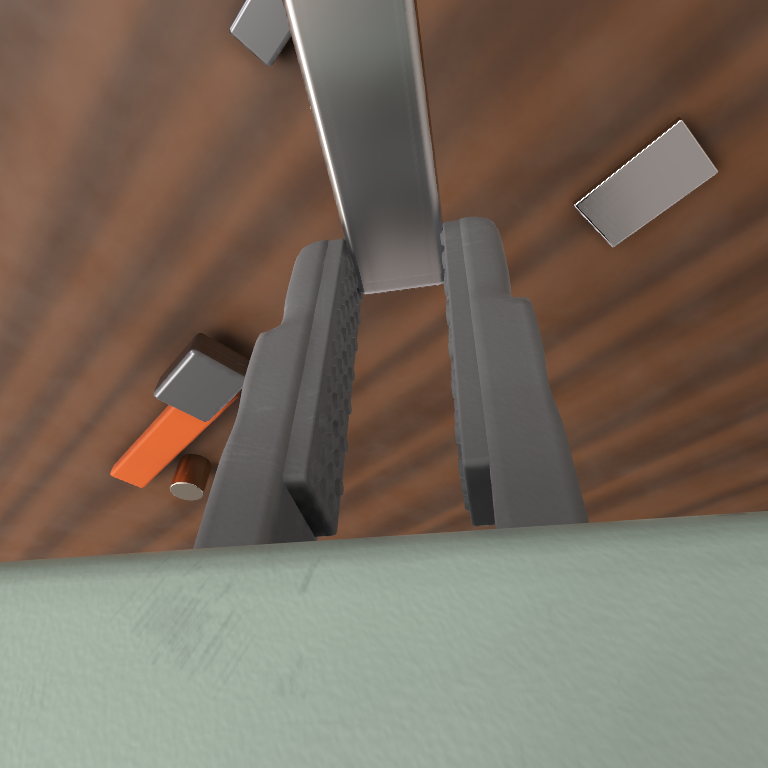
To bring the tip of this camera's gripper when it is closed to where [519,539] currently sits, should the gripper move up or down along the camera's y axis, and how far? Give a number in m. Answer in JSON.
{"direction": "down", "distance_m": 0.052}

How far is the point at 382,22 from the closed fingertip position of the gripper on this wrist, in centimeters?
4.9

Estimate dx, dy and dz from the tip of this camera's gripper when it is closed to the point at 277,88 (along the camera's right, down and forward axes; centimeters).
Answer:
(-5.1, -9.0, 10.8)

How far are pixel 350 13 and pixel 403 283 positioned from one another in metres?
0.050

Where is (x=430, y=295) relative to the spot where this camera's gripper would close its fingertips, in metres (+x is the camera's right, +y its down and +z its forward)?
(0.023, -0.012, 0.186)

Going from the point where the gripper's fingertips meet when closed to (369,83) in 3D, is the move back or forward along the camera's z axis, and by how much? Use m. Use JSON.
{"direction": "back", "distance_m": 0.041}

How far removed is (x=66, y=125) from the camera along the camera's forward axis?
251 millimetres

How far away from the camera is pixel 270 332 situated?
0.303ft

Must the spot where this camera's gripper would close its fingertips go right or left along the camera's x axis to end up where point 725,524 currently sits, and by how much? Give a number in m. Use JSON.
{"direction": "right", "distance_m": 0.021}

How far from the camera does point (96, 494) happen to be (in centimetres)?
48.6

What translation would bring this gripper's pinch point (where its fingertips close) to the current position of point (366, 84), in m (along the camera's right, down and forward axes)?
(-0.007, -0.009, -0.040)

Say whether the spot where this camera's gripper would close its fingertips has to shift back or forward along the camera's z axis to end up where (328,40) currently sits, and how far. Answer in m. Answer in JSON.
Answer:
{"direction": "back", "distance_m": 0.045}

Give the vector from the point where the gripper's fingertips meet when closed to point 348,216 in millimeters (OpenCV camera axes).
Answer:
(-11, 7, -24)

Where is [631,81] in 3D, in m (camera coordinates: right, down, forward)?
(0.106, -0.130, 0.231)

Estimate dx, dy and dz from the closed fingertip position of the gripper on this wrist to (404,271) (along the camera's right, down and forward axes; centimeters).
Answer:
(0.0, 1.6, -1.5)

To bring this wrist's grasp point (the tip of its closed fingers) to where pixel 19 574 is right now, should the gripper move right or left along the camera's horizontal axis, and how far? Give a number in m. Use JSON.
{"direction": "left", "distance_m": 0.037}

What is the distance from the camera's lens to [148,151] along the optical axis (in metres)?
0.259

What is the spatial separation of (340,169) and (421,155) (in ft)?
0.049

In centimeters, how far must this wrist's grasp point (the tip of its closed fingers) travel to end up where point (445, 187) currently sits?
15.2
